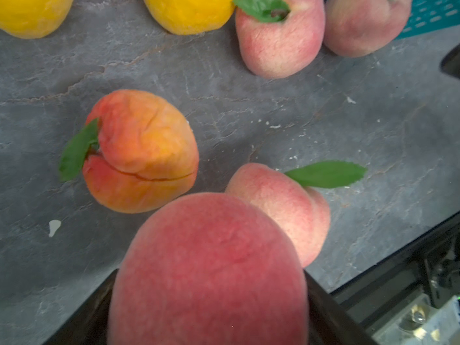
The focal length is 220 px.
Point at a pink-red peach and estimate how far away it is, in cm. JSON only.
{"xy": [206, 260], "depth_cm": 6.2}
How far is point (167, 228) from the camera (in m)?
0.072
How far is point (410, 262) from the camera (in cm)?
28.5
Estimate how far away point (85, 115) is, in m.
0.162
